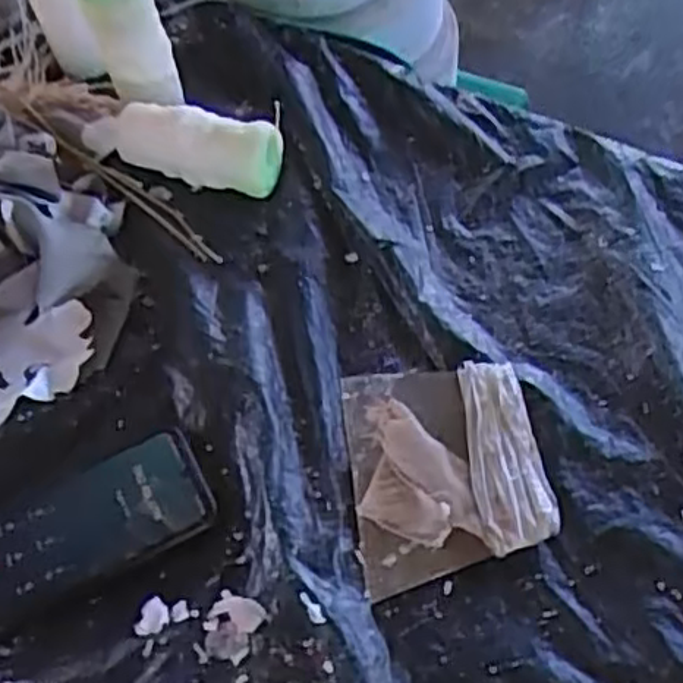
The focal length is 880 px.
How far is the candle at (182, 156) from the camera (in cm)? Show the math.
Edge pixels: (83, 127), (281, 168)
Real size: about 14.7 cm
Size in the image = sqrt((281 - 83)^2 + (168 - 127)^2) = 202 px
Depth = focal length * real size / size in the image = 880 * 14.7 / 202 = 64.0 cm
